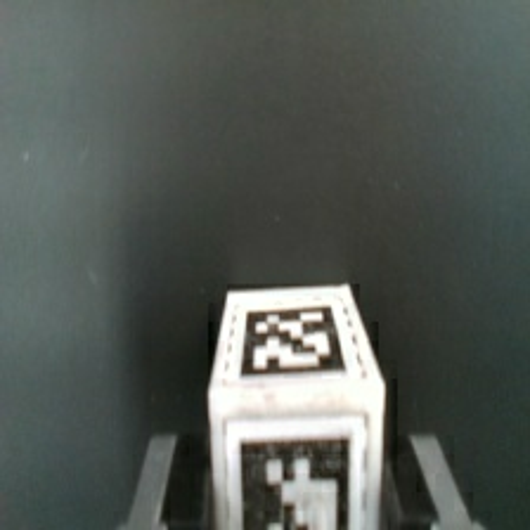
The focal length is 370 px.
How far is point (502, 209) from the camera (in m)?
0.09
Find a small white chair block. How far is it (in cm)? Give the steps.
Location: (296, 391)
Edge pixels: (209, 408), (382, 408)
Span in pixels = 382 − 209 = 173 px
Physical span ≈ 2.8 cm
Distance from the camera = focal length × physical span ÷ span in pixels = 370 × 2.8 ÷ 173 = 6.0 cm
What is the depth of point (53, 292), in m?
0.10
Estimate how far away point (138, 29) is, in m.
0.09
